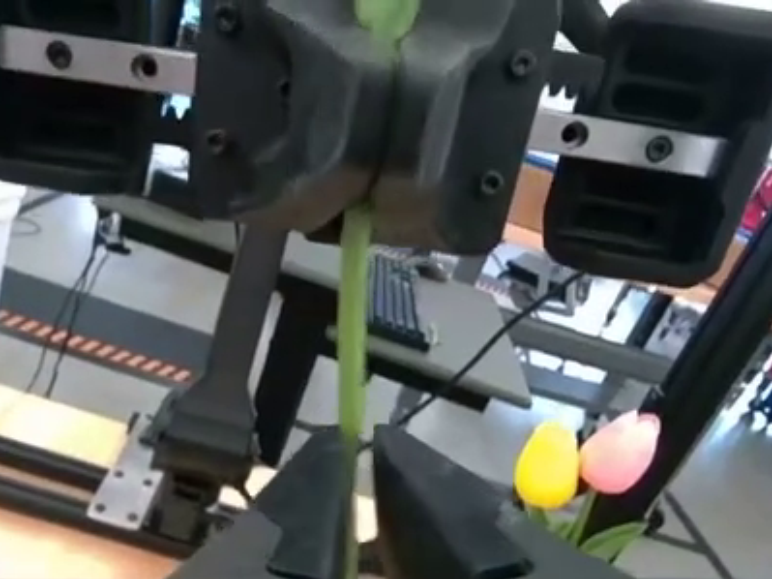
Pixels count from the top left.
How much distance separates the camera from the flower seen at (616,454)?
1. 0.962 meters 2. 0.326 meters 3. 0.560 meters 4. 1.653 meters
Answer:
2
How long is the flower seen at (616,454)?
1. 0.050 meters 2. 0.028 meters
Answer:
1
